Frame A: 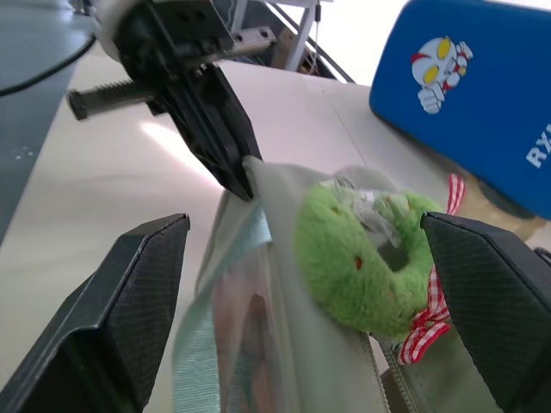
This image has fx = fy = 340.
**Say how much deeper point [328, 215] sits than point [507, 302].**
~42mm

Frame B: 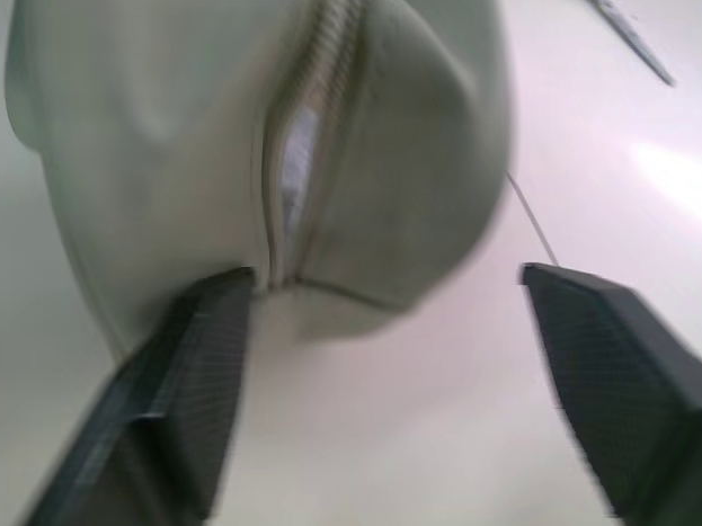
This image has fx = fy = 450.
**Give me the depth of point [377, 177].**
~98mm

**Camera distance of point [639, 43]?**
~438mm

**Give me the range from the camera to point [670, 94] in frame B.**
~417mm

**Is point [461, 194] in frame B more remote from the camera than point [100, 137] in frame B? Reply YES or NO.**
YES

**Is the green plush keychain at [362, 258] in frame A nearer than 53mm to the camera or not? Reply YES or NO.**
NO

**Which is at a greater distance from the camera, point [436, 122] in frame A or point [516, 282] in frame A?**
Point [436, 122] in frame A

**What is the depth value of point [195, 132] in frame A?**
~178mm

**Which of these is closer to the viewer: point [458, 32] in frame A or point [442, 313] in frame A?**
Point [442, 313] in frame A

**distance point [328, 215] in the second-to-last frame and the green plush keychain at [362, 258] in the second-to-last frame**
~17mm

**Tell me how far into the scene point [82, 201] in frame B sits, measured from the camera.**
~75mm

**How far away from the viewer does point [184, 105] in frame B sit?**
~72mm

